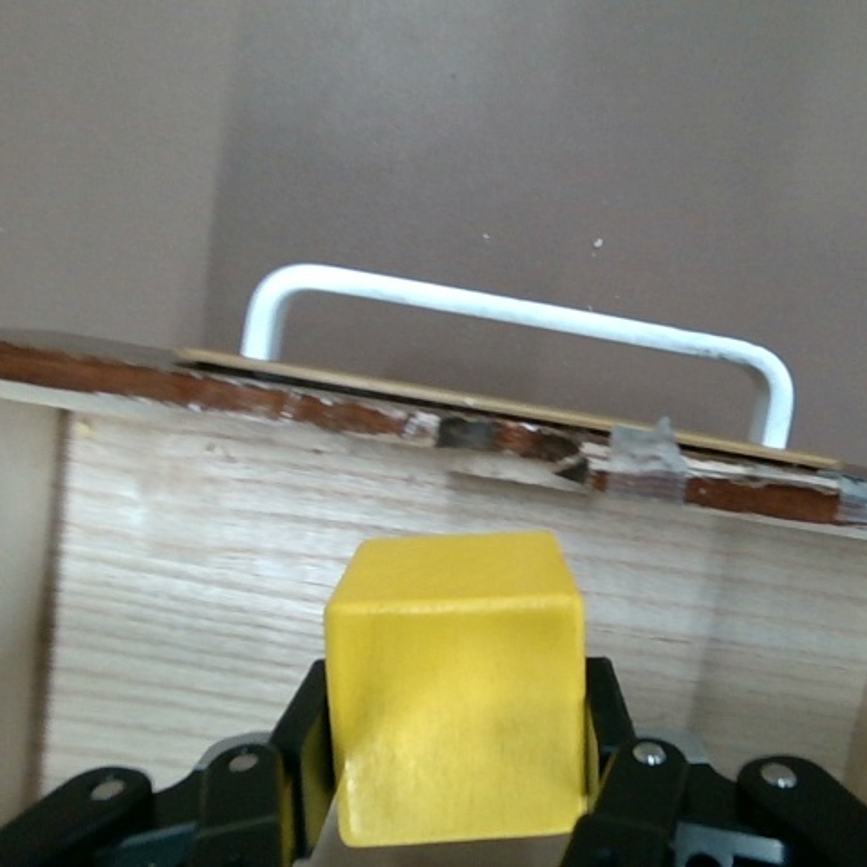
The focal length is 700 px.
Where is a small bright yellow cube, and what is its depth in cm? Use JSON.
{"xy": [454, 683], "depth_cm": 13.6}
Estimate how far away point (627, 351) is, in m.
0.348
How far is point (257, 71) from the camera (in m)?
0.322
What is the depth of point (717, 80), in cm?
32.9
